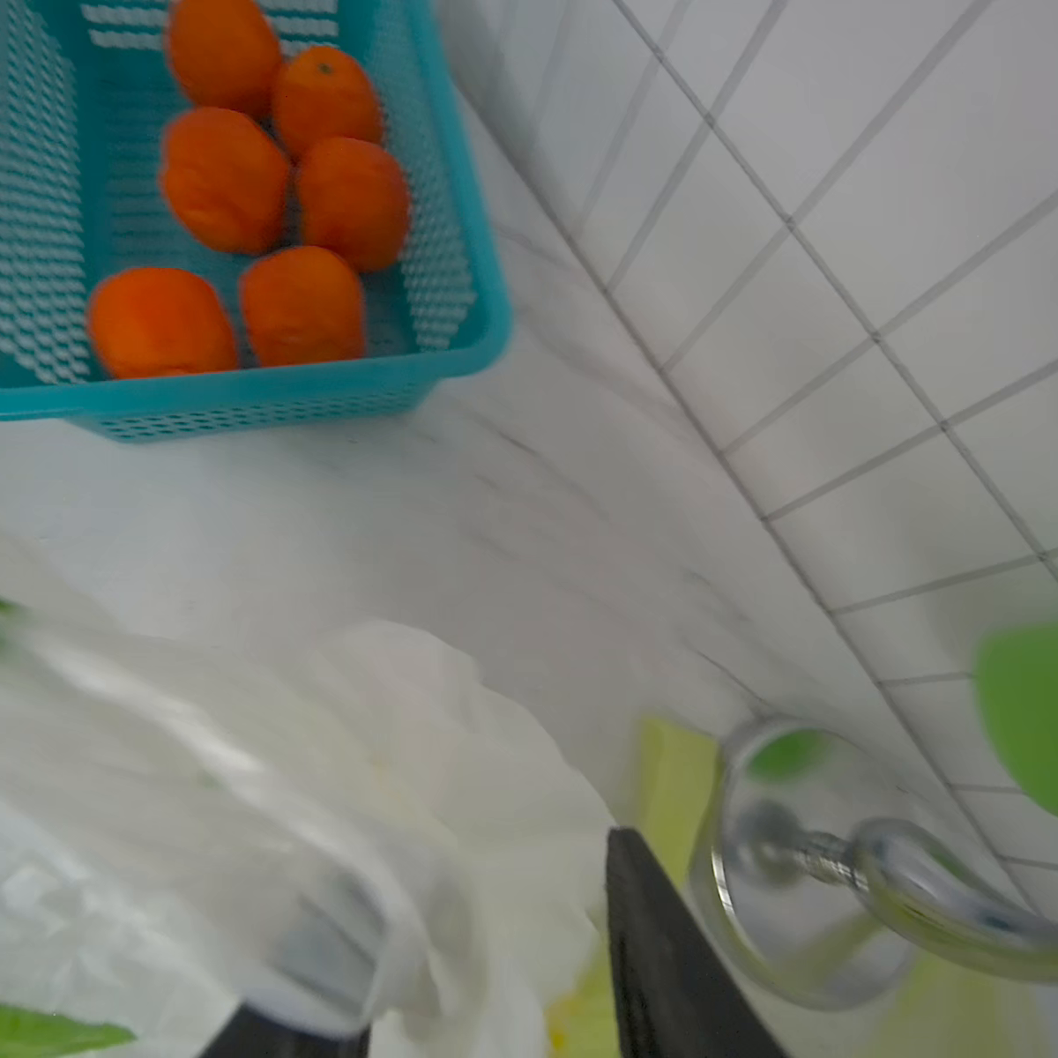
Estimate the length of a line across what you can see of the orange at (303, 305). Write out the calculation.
Real span ≈ 6.8 cm
Edge pixels: (242, 312), (363, 299)
Span in the image = sqrt((363 - 242)^2 + (312 - 299)^2) = 122 px
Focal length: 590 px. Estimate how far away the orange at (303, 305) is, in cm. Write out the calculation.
Depth = focal length * real span / span in the image = 590 * 6.8 / 122 = 32.9 cm
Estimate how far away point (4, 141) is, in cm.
31.2
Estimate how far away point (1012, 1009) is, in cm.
37.1
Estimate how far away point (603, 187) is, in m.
0.438
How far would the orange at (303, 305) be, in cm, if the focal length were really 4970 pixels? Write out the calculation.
Depth = focal length * real span / span in the image = 4970 * 6.8 / 122 = 277.0 cm
